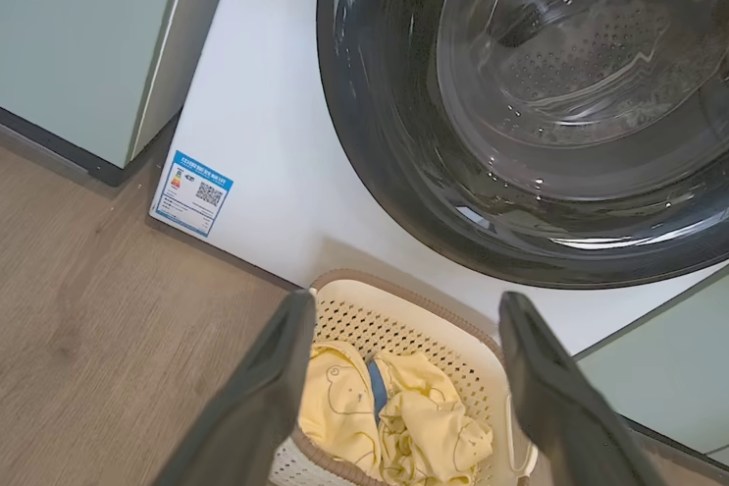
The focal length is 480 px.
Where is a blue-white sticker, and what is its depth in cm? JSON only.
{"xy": [191, 193], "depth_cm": 56.6}
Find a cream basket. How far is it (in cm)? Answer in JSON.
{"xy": [375, 316], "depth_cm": 60.8}
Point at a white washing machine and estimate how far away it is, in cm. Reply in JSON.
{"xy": [541, 90], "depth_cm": 46.3}
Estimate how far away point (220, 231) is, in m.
0.61
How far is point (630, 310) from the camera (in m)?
0.62
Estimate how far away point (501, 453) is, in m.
0.55
